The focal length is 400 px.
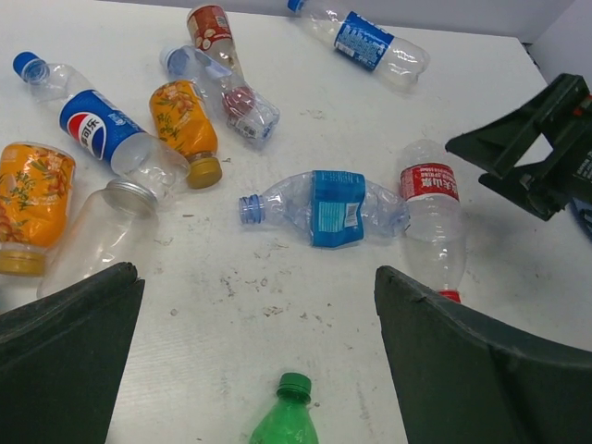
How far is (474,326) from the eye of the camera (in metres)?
0.089

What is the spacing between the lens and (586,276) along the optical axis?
23.03 inches

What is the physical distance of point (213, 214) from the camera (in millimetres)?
451

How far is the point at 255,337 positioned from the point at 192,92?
275 mm

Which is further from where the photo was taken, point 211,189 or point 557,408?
point 211,189

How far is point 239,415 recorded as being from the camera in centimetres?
36.4

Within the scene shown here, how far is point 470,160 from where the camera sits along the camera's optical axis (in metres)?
0.419

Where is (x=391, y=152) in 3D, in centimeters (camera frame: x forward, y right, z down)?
(58.2, 13.6, -9.9)

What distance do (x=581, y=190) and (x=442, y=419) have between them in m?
0.363

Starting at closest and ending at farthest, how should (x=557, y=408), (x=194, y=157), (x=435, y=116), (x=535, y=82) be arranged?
(x=557, y=408), (x=194, y=157), (x=435, y=116), (x=535, y=82)

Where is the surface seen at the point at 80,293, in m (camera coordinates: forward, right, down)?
(0.103, -0.058, 0.019)

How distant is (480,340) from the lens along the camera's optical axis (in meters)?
0.080

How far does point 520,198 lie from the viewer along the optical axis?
1.485ft

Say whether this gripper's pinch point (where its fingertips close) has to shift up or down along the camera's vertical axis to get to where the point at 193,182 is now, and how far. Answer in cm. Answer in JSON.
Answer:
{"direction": "up", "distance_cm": 6.2}

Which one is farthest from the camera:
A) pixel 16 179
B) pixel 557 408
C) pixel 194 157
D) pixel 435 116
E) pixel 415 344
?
pixel 435 116

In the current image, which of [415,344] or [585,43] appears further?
[585,43]

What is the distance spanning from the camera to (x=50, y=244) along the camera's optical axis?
350 mm

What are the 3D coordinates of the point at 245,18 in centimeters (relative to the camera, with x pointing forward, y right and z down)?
(62.0, -7.9, -31.6)

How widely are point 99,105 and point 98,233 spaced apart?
0.140 m

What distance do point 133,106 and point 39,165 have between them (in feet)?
0.565

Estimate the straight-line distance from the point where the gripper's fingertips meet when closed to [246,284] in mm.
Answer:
283

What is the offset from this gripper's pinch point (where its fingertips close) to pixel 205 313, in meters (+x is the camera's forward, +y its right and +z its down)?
(0.249, -0.076, 0.073)

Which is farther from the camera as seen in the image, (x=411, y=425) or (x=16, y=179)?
(x=16, y=179)

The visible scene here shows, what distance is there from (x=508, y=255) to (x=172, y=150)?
456mm

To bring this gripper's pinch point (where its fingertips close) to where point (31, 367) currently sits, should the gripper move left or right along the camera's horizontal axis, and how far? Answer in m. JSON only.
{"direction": "left", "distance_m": 0.040}

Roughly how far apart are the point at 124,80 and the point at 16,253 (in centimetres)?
26.9

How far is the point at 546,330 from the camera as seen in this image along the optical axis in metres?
0.519
